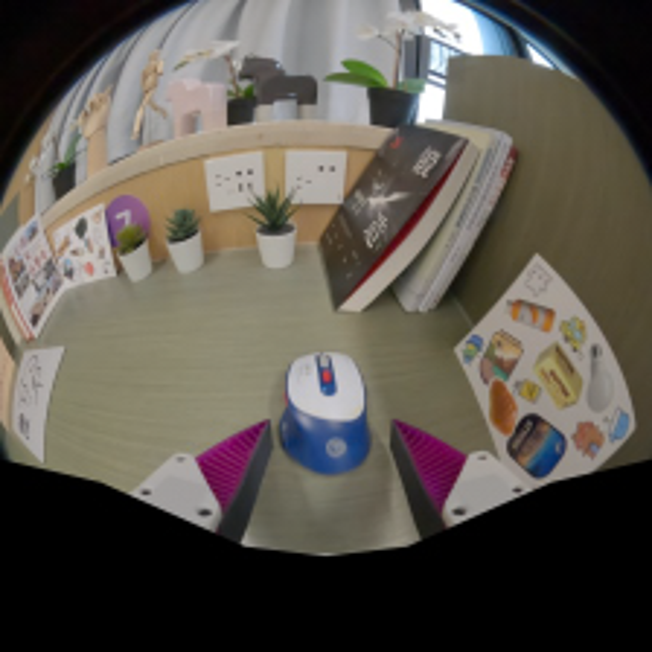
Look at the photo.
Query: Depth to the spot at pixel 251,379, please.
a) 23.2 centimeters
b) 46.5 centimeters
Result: a) 23.2 centimeters
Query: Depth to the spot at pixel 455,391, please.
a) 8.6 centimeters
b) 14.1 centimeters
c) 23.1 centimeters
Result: c) 23.1 centimeters
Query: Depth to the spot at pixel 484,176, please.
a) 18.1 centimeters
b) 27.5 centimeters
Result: a) 18.1 centimeters
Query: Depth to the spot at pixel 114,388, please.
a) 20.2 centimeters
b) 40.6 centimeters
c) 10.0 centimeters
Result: a) 20.2 centimeters
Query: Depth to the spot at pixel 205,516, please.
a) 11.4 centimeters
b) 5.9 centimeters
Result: b) 5.9 centimeters
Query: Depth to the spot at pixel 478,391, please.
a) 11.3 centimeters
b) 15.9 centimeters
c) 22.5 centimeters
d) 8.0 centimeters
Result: c) 22.5 centimeters
